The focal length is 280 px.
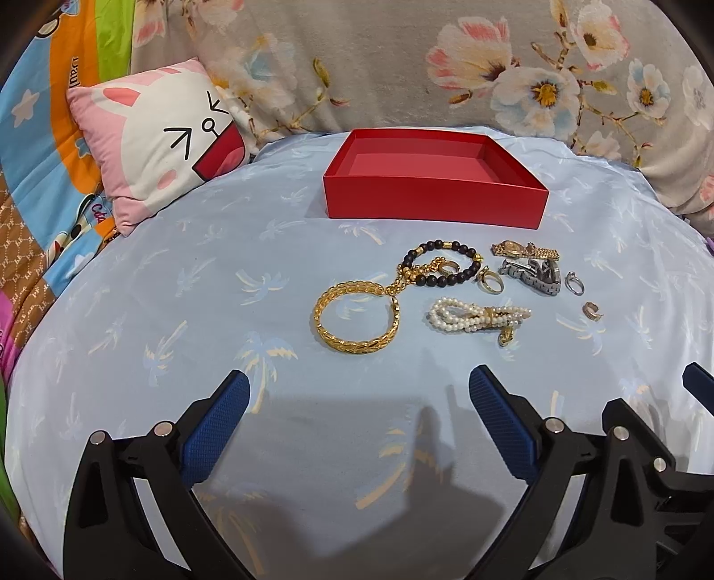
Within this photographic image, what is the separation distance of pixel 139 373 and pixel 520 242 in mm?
356

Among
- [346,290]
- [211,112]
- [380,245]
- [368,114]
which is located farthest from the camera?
[368,114]

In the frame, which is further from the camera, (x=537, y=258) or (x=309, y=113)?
(x=309, y=113)

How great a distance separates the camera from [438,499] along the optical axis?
9.6cm

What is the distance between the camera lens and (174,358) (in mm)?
162

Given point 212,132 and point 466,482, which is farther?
point 212,132

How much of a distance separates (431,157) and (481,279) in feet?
1.027

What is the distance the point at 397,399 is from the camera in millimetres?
138

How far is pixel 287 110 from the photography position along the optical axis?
514 millimetres

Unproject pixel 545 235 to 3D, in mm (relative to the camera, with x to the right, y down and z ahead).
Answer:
(209, -60, 248)

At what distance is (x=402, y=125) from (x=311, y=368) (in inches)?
22.05

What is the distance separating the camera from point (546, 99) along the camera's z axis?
0.371m

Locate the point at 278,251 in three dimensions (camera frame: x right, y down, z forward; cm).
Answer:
(-7.3, -3.5, 24.8)

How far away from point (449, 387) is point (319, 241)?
0.580 feet

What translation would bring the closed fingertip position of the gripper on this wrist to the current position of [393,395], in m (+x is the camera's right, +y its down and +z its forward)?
(0.020, 0.022, 0.010)

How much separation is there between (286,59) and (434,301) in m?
0.571

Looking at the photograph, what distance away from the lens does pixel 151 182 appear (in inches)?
13.77

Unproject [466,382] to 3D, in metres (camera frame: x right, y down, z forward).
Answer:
(0.062, 0.053, 0.141)

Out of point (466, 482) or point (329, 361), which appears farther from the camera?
point (329, 361)

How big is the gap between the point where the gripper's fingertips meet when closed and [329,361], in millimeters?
33

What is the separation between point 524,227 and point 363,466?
280 millimetres

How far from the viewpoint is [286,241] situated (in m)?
0.260

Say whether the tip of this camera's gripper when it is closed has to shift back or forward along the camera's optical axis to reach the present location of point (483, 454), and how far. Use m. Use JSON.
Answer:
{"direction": "back", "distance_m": 0.022}

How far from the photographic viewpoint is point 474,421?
123 millimetres

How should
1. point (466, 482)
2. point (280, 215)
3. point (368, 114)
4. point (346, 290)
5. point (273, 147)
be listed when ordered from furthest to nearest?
point (273, 147)
point (368, 114)
point (280, 215)
point (346, 290)
point (466, 482)

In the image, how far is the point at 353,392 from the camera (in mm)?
143

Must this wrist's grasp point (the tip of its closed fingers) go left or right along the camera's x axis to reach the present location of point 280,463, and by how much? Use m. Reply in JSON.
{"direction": "left", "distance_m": 0.038}
